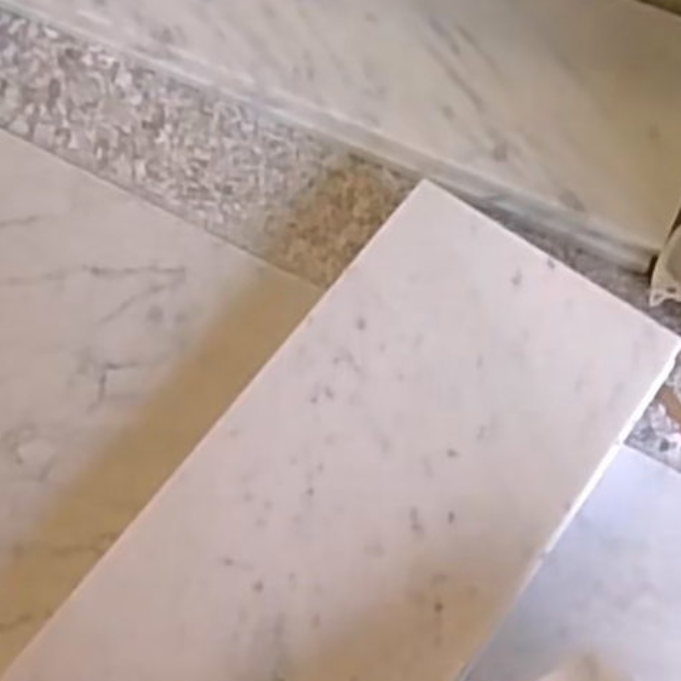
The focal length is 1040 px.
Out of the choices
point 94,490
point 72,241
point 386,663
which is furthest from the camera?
point 72,241

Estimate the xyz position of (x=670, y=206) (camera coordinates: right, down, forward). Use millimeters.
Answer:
(177, -72, 560)

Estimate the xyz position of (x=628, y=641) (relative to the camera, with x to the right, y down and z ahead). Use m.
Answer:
(0.133, 0.139, 0.480)

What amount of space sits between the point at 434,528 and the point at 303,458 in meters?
0.07

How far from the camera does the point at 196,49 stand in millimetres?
601

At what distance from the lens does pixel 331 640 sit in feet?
1.44

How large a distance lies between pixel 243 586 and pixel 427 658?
0.277 feet

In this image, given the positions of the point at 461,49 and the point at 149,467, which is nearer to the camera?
the point at 149,467

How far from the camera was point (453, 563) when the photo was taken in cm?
45.4

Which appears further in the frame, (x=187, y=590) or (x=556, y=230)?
(x=556, y=230)

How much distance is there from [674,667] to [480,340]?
174mm

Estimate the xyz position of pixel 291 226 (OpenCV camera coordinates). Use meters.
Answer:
(-0.027, -0.063, 0.577)

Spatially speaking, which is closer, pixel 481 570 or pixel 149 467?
pixel 481 570

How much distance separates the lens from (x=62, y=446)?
51.8 cm

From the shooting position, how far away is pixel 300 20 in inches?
24.04

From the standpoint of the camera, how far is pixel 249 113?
0.61 meters

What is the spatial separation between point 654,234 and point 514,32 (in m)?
0.15

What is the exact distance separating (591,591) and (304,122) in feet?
0.98

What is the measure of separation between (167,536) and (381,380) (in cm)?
12.0

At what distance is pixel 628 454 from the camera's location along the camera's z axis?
20.05 inches

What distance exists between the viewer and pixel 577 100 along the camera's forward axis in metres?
0.59

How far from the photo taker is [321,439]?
476 mm

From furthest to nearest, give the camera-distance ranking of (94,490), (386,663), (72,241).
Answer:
(72,241)
(94,490)
(386,663)
